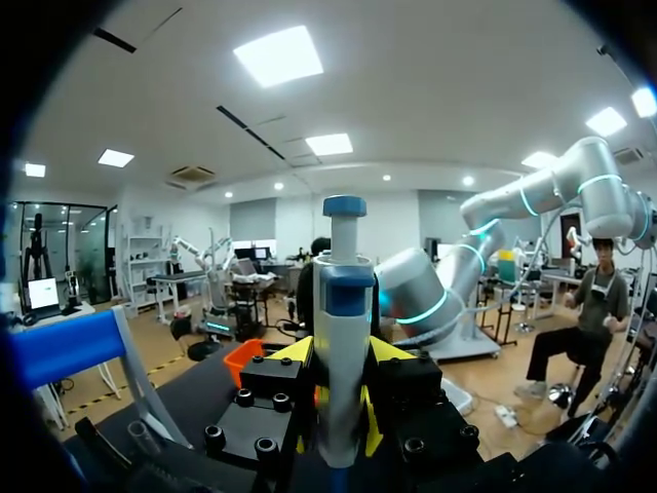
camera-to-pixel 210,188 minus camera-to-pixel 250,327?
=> The offset in depth of pixel 210,188 relative to pixel 250,327 is 1.41 m.
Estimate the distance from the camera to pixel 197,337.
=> Along the camera's viewing axis, pixel 197,337 is 2.26 m out.
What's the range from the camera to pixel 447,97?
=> From where the picture was taken, pixel 447,97 is about 1.59 m away.
